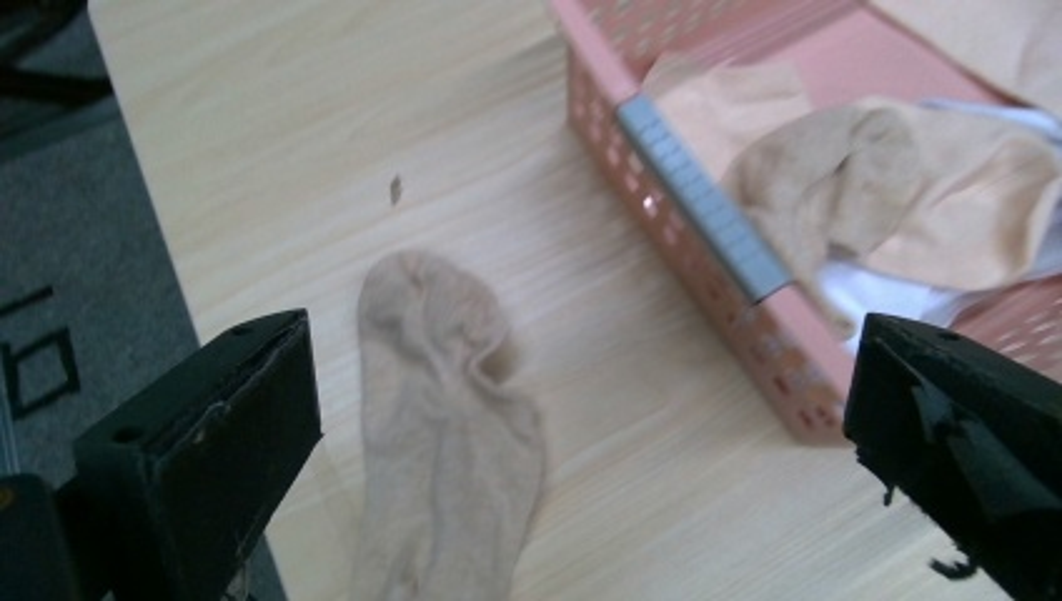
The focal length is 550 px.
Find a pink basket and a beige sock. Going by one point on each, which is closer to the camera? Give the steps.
Pink basket: pixel (857, 58), depth ~ 28.2 cm
Beige sock: pixel (454, 457), depth ~ 22.9 cm
Depths: 22.9 < 28.2
Closer to the camera: beige sock
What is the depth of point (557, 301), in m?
0.248
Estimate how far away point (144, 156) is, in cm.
27.8
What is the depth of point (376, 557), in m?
0.218
